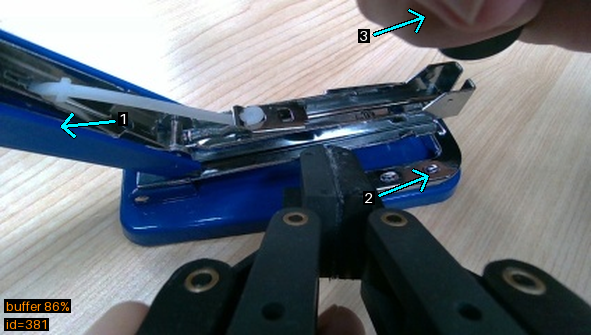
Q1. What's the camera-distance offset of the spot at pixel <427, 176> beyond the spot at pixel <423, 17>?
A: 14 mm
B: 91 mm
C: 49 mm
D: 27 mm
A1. C

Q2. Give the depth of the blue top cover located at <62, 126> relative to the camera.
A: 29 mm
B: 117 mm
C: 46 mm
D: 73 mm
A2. D

